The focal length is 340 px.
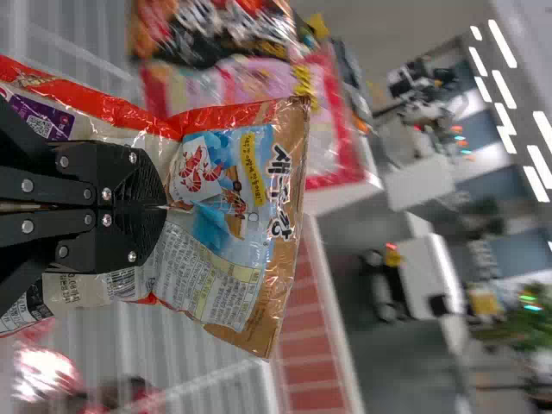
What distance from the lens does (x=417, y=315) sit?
2956 millimetres

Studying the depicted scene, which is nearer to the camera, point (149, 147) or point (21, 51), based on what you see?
point (149, 147)

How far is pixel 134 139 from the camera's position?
15.6 cm

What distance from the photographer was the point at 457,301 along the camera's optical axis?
2.882 meters

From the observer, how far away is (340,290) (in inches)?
113.83

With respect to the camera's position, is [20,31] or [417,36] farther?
[417,36]

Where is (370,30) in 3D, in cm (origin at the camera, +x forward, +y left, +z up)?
(206.7, -55.4, 107.1)

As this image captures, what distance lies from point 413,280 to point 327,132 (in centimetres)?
295.4

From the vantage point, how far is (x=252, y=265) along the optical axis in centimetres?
14.7

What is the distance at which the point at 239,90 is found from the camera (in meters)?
0.366

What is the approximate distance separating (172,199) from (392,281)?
3.243 metres

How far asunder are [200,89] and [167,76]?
44 millimetres

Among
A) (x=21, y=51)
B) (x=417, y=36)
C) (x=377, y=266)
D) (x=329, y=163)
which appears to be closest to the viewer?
(x=21, y=51)

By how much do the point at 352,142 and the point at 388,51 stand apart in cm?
212.9

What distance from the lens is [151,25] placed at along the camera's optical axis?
1.261ft

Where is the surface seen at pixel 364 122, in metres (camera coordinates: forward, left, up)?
(1.696, -0.422, 0.411)

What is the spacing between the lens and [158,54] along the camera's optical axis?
38.7cm

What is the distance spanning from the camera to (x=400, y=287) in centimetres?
306.8

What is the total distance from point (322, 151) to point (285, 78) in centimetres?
9.2

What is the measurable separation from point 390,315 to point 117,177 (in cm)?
328.7

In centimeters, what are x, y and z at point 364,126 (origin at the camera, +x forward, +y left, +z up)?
(168.8, -42.0, 39.2)

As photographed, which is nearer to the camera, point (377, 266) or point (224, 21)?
point (224, 21)

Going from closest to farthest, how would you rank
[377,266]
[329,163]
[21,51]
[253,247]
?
[253,247] → [21,51] → [329,163] → [377,266]
